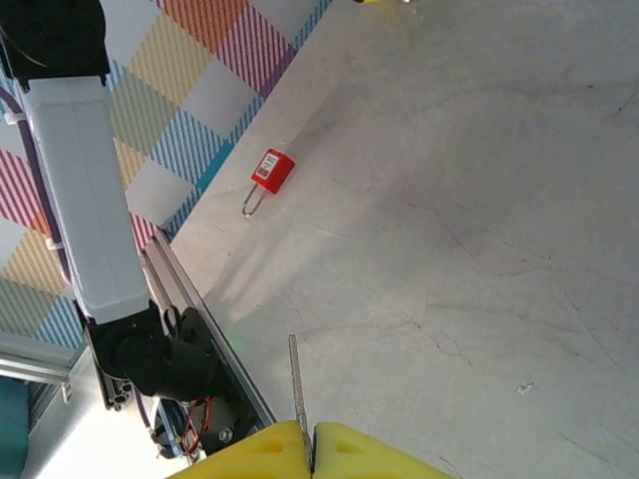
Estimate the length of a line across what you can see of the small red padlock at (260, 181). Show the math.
True size: about 3.7 cm
Edge pixels: (251, 176), (276, 192)
Size in the image = sqrt((276 - 251)^2 + (192 - 176)^2) = 30 px
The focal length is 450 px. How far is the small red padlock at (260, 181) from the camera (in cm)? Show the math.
Distance from the camera = focal length * true size / size in the image = 450 * 3.7 / 30 = 55.5 cm
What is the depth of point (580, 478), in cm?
25.0
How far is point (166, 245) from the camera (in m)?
0.688
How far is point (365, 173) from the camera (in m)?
0.454
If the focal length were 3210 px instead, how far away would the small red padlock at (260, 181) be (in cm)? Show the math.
Distance from the camera = focal length * true size / size in the image = 3210 * 3.7 / 30 = 395.9 cm
